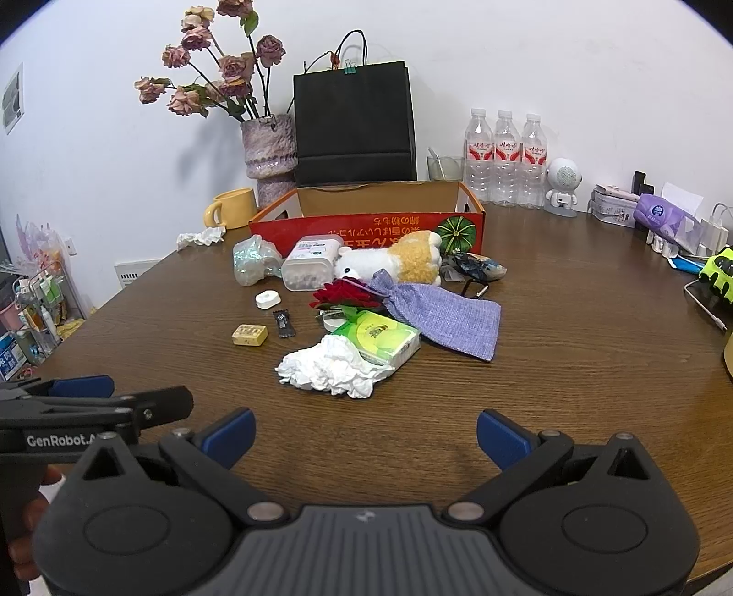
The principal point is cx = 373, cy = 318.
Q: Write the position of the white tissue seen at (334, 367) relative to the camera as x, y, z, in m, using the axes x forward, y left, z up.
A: (0.256, 0.025, -0.028)
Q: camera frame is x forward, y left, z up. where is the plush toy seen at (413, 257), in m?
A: (0.351, -0.048, 0.076)
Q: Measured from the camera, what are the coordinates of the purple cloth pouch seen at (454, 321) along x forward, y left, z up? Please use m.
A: (0.312, -0.080, 0.008)
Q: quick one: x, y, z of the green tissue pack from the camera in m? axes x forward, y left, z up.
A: (0.289, -0.013, -0.009)
